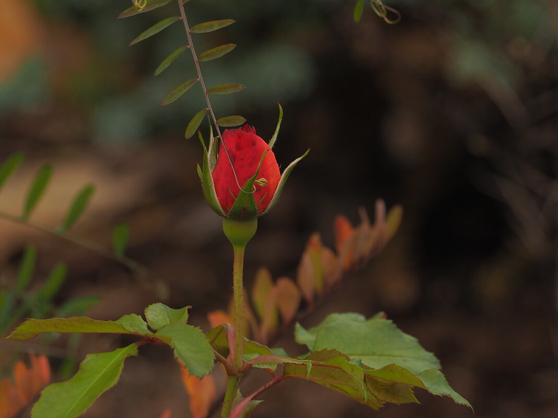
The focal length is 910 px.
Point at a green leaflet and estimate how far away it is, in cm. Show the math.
Location: (379, 348)
Opposite edges: (297, 325), (469, 403)
Apparent size = √((469 - 297)² + (403 - 325)²) = 189 px
Physical size ≈ 6.2 cm
Depth = focal length × physical size / apparent size = 910 × 6.2 / 189 = 29.9 cm
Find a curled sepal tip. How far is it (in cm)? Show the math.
Location: (283, 182)
Opposite edges: (262, 214), (309, 148)
Apparent size = √((309 - 262)² + (214 - 148)²) = 81 px
Physical size ≈ 2.4 cm
Depth = focal length × physical size / apparent size = 910 × 2.4 / 81 = 27.0 cm
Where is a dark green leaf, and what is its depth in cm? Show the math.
Location: (77, 327)
Opposite edges: (8, 336), (150, 333)
Apparent size = √((150 - 8)² + (336 - 333)²) = 142 px
Physical size ≈ 4.0 cm
Depth = focal length × physical size / apparent size = 910 × 4.0 / 142 = 25.6 cm
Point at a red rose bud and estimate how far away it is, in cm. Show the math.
Location: (245, 168)
Opposite edges: (241, 128), (258, 214)
Apparent size = √((258 - 241)² + (214 - 128)²) = 88 px
Physical size ≈ 2.6 cm
Depth = focal length × physical size / apparent size = 910 × 2.6 / 88 = 26.9 cm
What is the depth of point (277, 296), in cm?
36.7
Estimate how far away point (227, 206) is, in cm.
26.9
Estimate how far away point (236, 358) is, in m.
0.270
